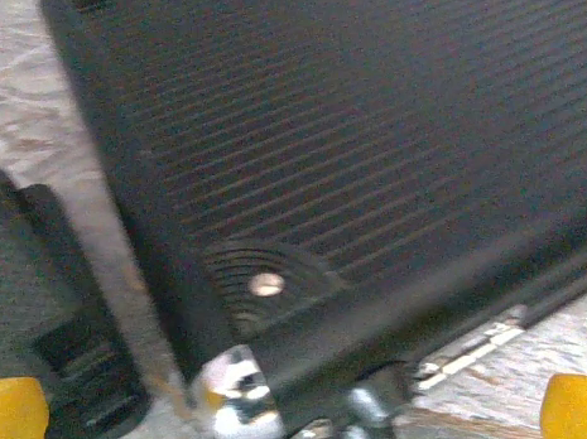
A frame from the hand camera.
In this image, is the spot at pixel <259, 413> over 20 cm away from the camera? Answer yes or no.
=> No
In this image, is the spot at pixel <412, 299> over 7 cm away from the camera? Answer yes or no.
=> Yes
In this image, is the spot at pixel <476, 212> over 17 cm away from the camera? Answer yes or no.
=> No
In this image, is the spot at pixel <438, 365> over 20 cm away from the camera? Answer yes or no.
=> No
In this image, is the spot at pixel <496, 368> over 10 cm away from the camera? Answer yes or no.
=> Yes
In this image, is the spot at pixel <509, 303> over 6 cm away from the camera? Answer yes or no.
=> Yes
